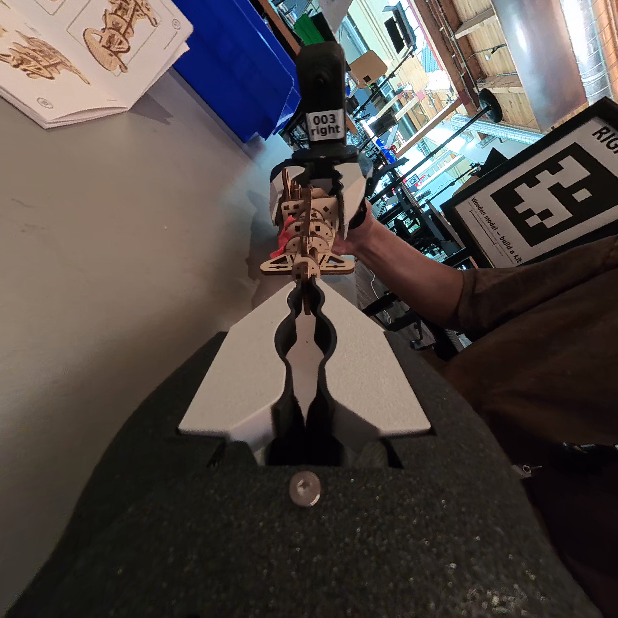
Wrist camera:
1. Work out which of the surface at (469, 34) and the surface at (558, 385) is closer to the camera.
surface at (558, 385)
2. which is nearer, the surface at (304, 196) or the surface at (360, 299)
surface at (304, 196)
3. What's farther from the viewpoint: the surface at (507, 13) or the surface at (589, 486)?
surface at (507, 13)
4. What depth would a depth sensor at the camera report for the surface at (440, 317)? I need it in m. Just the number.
0.447
